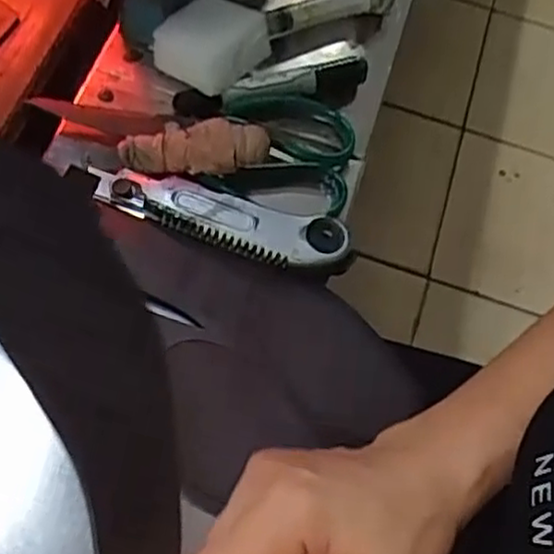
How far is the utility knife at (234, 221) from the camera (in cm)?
45.1
